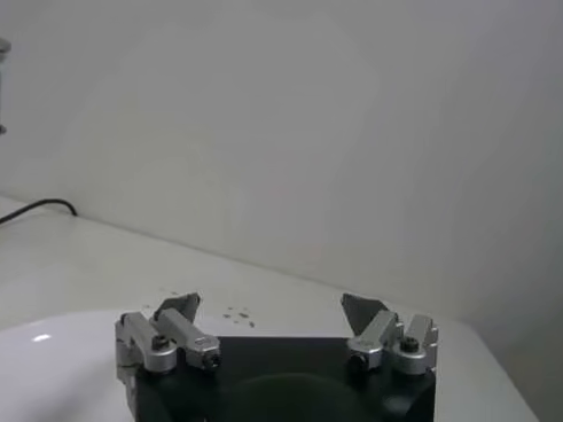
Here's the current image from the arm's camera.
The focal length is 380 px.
### distance camera the surface at 520,276
That's 0.507 m.

### How far into the scene is the surface at 510,295, counting from the camera?
About 0.514 m from the camera.

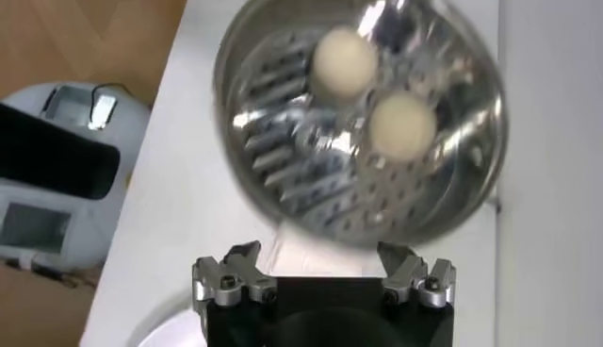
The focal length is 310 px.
### distance camera the surface at 157,80
That's 1.283 m.

### How far into the scene is the surface at 76,295, counting from the camera?
About 1.080 m from the camera.

